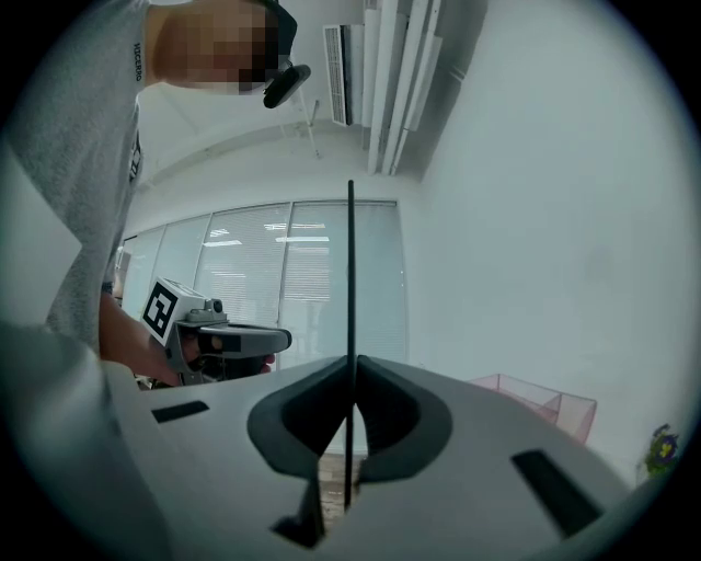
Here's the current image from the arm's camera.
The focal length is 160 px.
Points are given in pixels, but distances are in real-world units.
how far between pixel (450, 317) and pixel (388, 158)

1.53 m

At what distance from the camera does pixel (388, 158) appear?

1.41 m

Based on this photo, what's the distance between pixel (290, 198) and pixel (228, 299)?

1.17 m

